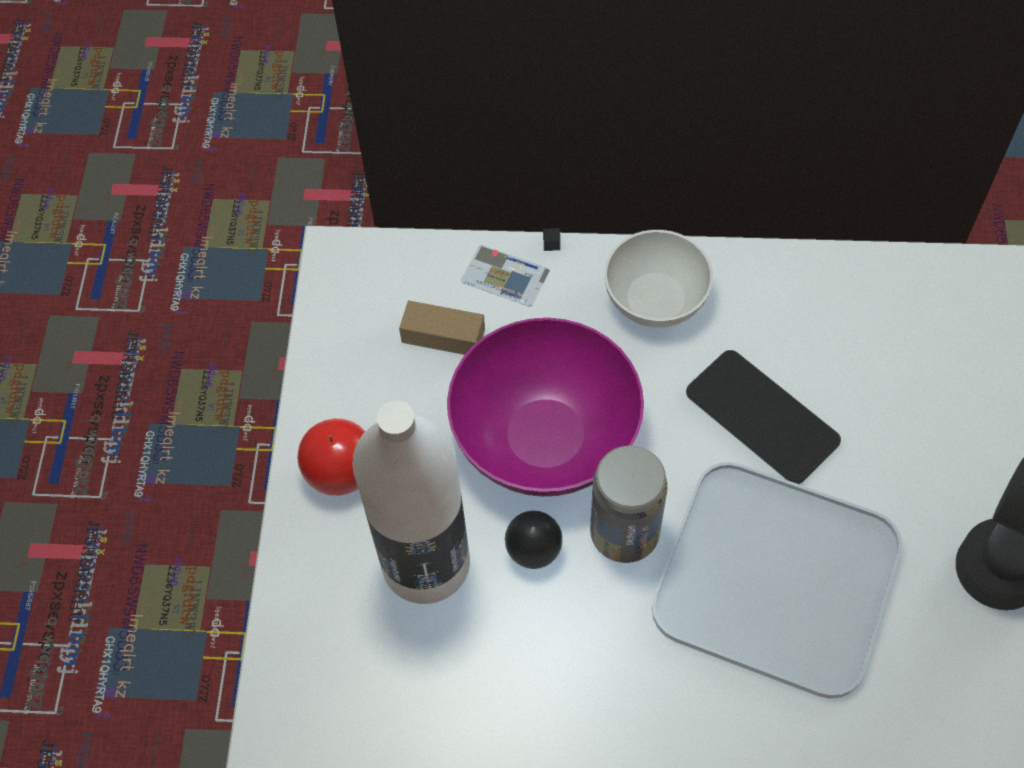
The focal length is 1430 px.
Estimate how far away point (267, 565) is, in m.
1.417
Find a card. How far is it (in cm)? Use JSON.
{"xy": [505, 275], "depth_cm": 157.4}
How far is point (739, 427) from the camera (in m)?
1.468
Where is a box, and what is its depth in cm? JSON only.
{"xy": [441, 327], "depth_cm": 150.8}
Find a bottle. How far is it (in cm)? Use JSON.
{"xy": [413, 504], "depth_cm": 118.9}
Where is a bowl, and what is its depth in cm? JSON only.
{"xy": [544, 405], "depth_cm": 149.1}
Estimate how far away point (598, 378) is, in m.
1.479
